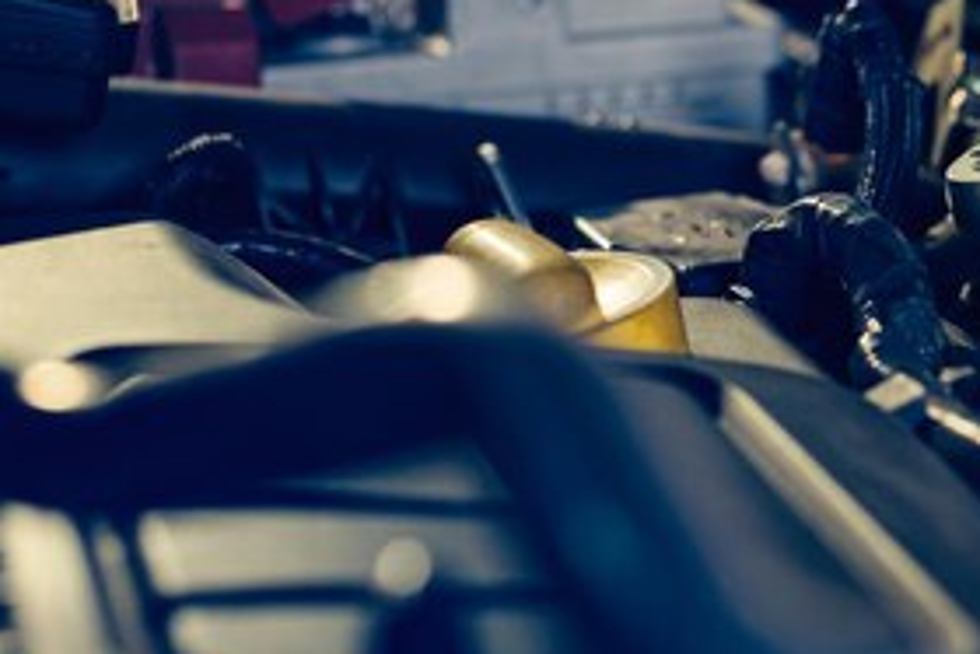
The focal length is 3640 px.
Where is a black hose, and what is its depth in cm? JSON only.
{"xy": [873, 113], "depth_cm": 108.6}
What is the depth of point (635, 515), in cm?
74.9
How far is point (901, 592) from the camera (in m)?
0.805
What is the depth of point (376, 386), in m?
0.799
